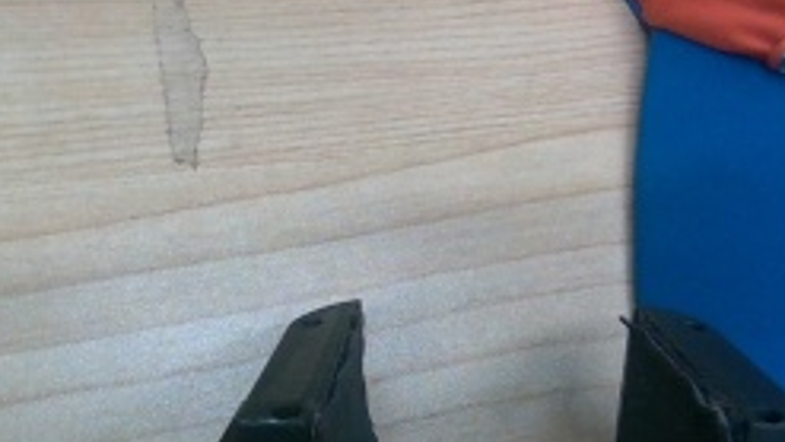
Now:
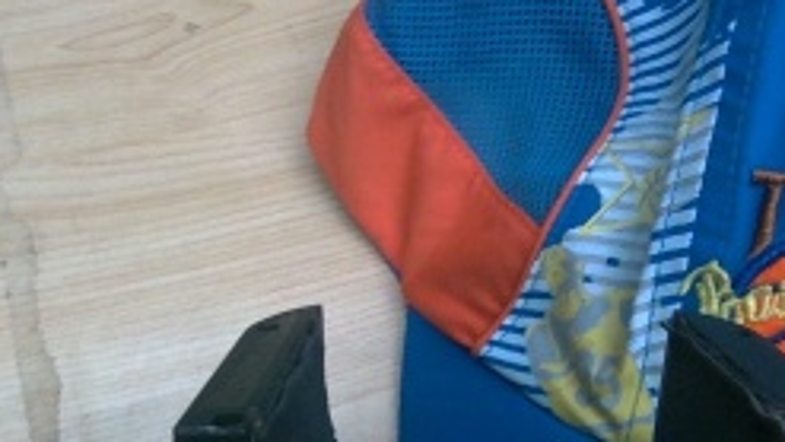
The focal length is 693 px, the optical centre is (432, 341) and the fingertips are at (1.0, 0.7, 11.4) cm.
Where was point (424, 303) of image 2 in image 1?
[688, 19]
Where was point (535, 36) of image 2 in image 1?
out of view
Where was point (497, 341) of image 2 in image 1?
out of view
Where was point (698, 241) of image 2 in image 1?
out of view
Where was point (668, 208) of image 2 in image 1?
out of view
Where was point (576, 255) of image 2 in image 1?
out of view
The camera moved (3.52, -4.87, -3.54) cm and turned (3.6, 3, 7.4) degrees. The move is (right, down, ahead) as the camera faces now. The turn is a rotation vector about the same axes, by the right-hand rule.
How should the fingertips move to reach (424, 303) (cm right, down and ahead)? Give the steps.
Same point in image 1: (688, 19)
Lens distortion: small
With the camera's turn undone = (688, 19) rotated by (-3.6, -3, -7.4) degrees = (603, 49)
Disparity in y = 49 - 303 = -254 px
Pixels from centre = 49 - 341 = -292 px
Depth = (focal length · move down - pixels from centre · move ahead) / disparity = (693 · (-4.87) - (-292) · (-3.54)) / (-254) = (-3374.91 - 1033.68) / (-254) = -4408.59 / (-254) = 17.4 cm
Right of the camera = (x - centre x) · depth / focal length = (424 - 432) · 17.4 / 693 = -0.2 cm
Down from the camera = (y - centre y) · depth / focal length = (303 - 341) · 17.4 / 693 = -1.0 cm
From the fingertips = (right, down, depth) - fingertips = (-0.2, -1.0, 17.4) - (1.0, 0.7, 11.4) = (-1.2, -1.7, 6.0) cm
Between the fingers? no
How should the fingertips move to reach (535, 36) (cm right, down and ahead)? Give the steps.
Same point in image 1: out of view, so can't triangulate
Estimated depth ≈ 16.0 cm
Right of the camera = (x - centre x) · depth / focal length = (535 - 432) · 16.0 / 693 = 2.4 cm
Down from the camera = (y - centre y) · depth / focal length = (36 - 341) · 16.0 / 693 = -7.0 cm
From the fingertips = (right, down, depth) - fingertips = (2.4, -7.0, 16.0) - (1.0, 0.7, 11.4) = (1.4, -7.7, 4.6) cm
Between the fingers? no
